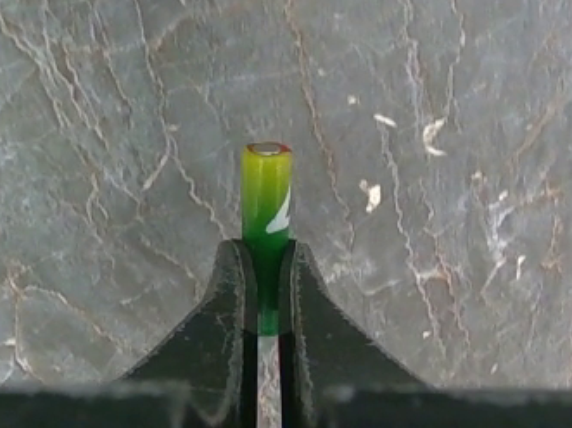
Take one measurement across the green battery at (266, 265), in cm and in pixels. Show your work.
True size ≈ 4.0 cm
Edge pixels: (266, 144), (266, 333)
Apparent size = 333 - 144 = 189 px
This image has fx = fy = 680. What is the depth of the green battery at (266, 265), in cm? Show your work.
Distance from the camera = focal length × true size / apparent size = 680 × 4.0 / 189 = 14.4 cm
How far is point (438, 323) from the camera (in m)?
0.228
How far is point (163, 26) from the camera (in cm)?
14.6
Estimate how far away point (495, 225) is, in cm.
22.1
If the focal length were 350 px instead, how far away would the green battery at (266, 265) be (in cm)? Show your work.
Distance from the camera = focal length × true size / apparent size = 350 × 4.0 / 189 = 7.4 cm
